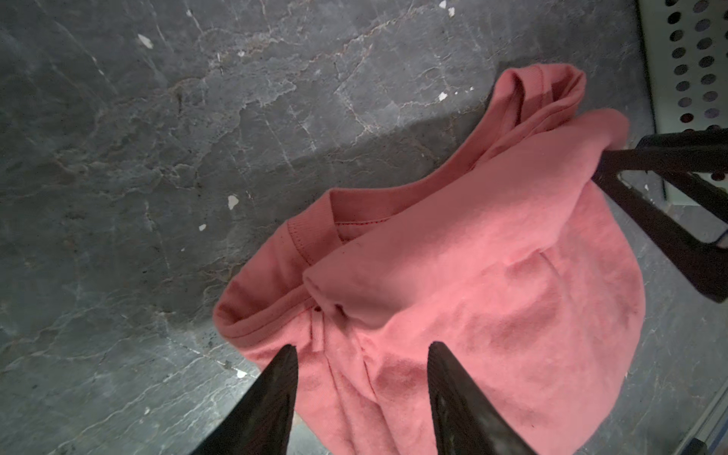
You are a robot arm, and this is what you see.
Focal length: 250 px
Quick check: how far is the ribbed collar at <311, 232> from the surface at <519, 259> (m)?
approx. 0.117 metres
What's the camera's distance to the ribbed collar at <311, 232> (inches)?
approx. 4.7 inches
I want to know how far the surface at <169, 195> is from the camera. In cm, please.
approx. 11.1 centimetres
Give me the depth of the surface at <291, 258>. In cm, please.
approx. 11.8 centimetres
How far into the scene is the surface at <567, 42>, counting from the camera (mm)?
approx. 213 millimetres
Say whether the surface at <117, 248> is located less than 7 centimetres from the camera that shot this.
no
